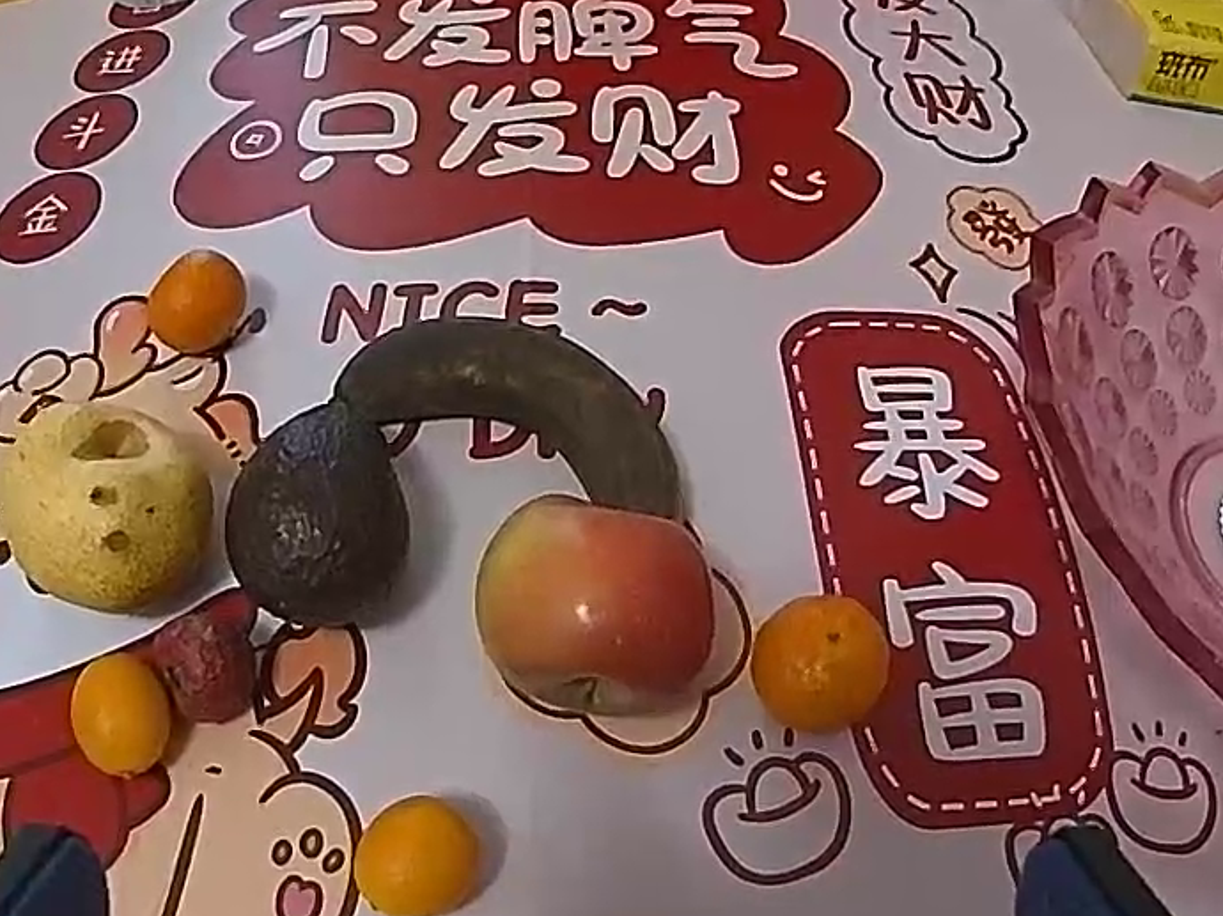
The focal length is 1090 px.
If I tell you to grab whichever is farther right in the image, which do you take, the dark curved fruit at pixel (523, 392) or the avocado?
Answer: The dark curved fruit
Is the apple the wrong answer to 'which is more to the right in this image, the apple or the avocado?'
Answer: No
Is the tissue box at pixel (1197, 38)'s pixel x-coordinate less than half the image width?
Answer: No
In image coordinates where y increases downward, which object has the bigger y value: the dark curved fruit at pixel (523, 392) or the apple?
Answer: The apple
